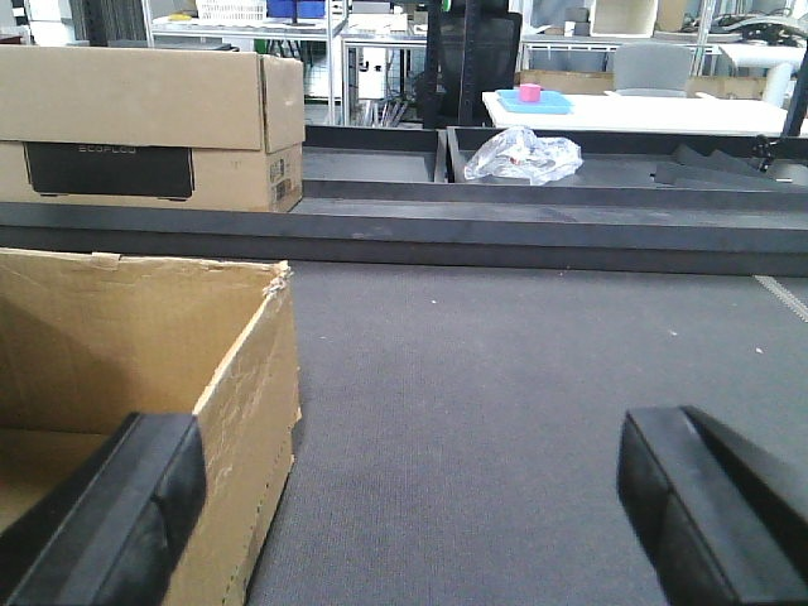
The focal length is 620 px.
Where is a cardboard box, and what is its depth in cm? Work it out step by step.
Pixel: (133, 126)
Opposite edges: (147, 205), (153, 50)
Size in pixels = sqrt((153 - 147)^2 + (205 - 50)^2) = 155 px
True size ≈ 22.8 cm
Distance from the camera = focal length * true size / size in pixels = 620 * 22.8 / 155 = 91.2 cm
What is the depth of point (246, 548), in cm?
41.8
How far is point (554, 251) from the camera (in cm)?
93.2
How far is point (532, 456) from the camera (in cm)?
58.2
